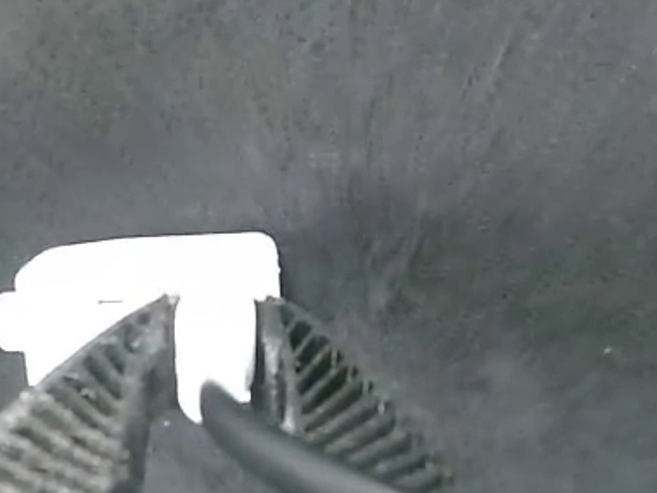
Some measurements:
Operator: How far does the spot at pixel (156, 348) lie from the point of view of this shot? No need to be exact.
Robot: Somewhere near 12cm.
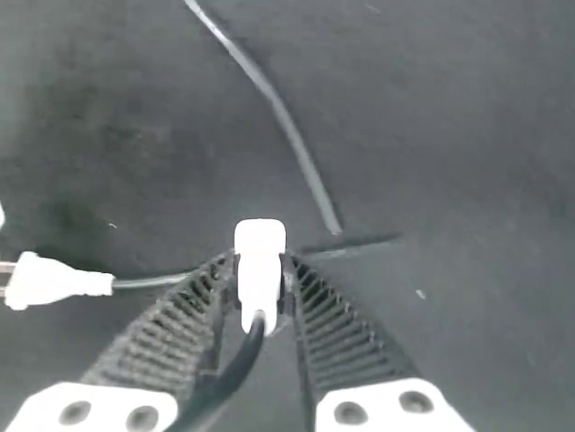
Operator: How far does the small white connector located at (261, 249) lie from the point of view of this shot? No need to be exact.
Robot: Somewhere near 12cm.
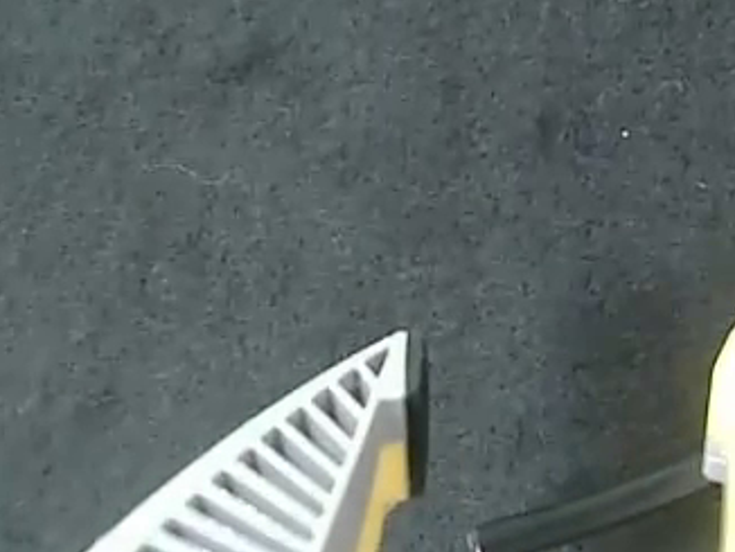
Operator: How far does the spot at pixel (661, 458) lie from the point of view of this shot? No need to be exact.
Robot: Somewhere near 15cm.
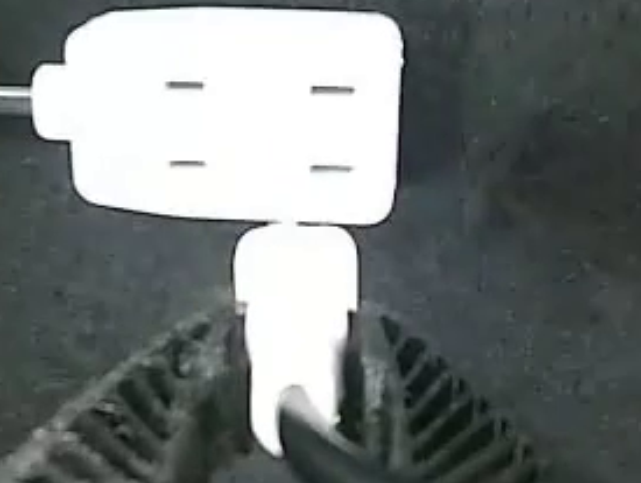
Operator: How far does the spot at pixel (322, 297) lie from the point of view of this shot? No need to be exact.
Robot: Somewhere near 13cm.
